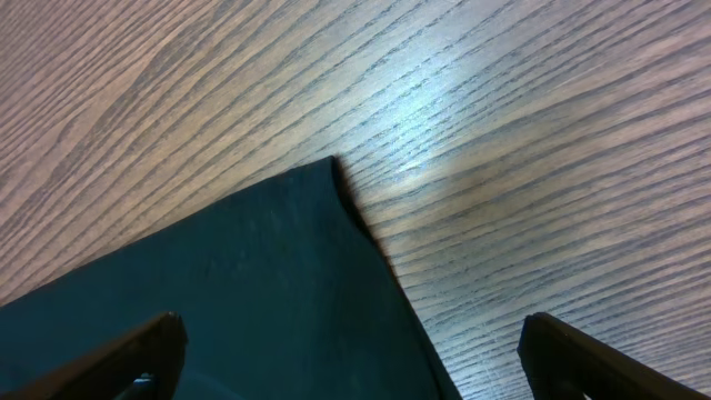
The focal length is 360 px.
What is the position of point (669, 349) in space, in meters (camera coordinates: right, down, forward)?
(0.137, 0.065, 0.155)

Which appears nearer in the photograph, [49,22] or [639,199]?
[639,199]

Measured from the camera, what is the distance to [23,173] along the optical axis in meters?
0.238

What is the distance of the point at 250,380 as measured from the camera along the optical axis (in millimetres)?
214

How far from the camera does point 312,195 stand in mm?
184

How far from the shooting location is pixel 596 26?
14.4 centimetres

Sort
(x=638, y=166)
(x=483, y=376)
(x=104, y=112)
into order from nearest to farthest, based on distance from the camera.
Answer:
(x=638, y=166) < (x=483, y=376) < (x=104, y=112)

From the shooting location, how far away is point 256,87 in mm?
186

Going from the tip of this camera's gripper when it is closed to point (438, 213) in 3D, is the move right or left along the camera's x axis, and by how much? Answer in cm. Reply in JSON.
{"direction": "right", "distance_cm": 4.1}

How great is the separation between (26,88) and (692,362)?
1.267 ft

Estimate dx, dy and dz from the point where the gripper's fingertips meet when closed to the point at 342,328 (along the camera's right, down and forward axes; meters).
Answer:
(-0.005, 0.035, 0.099)

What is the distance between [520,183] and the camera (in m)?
0.160

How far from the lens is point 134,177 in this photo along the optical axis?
0.704ft

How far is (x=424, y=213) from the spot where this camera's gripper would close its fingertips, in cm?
9.0

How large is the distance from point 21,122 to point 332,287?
0.753 ft

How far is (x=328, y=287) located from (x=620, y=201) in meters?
0.140

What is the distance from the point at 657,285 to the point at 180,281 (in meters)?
0.242

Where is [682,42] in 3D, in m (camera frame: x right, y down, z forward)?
(0.127, -0.060, 0.138)

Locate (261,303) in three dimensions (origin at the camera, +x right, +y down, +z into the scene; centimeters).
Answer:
(-5.2, 6.0, 20.5)

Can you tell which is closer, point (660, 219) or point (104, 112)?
point (660, 219)

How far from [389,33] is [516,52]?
0.183ft

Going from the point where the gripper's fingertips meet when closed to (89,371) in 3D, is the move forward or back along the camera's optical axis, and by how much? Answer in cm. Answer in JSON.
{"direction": "back", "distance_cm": 3.3}

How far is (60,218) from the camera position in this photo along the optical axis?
9.27 inches

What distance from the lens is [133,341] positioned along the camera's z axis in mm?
74

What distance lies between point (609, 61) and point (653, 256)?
83 mm

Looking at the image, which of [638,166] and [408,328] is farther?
[408,328]

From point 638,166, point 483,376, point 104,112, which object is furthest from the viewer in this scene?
point 104,112
